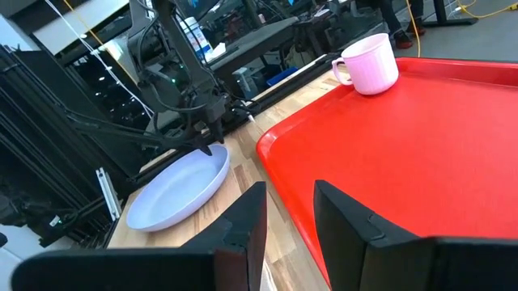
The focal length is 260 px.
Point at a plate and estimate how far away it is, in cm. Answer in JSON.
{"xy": [184, 186], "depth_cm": 61.2}
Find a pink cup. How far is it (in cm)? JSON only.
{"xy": [367, 59], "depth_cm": 46.7}
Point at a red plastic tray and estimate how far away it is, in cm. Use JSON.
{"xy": [413, 145], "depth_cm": 34.6}
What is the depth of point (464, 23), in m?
2.518
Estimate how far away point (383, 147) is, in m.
0.374
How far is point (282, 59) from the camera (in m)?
3.525
